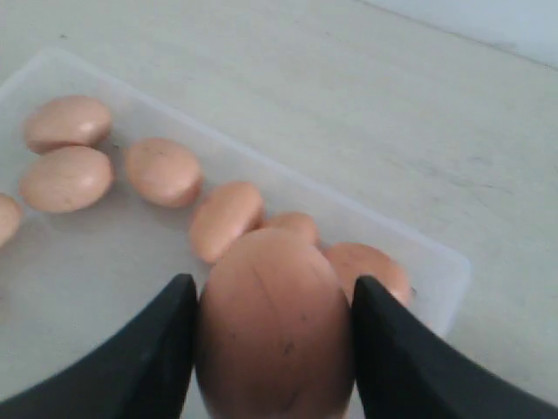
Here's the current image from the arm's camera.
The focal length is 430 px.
Relative to the camera, is the brown egg at (275, 335) nearer than the surface at (307, 131)? Write 1 for yes and 0 for no.
1
distance camera the surface at (198, 244)
(Unit: m) Tell me briefly.
Around 0.262 m.
camera to the surface at (407, 177) longer than camera to the surface at (282, 223)? Write 1 for yes and 0 for no.
1
At what distance from the camera does the surface at (495, 230) appear? (Unit: m) Tell me briefly.
Depth: 0.309 m.
Range to the surface at (202, 160)? (Unit: m) Tell me briefly.
Looks like 0.332 m.
What's the spatial distance between the brown egg at (275, 335) and the surface at (495, 230)? (Unit: m) Answer in a sentence.
It's about 0.267 m.
Work out how far the surface at (442, 257) is from the camera's viewpoint. (Unit: m) Tell me briefly.
About 0.300 m.
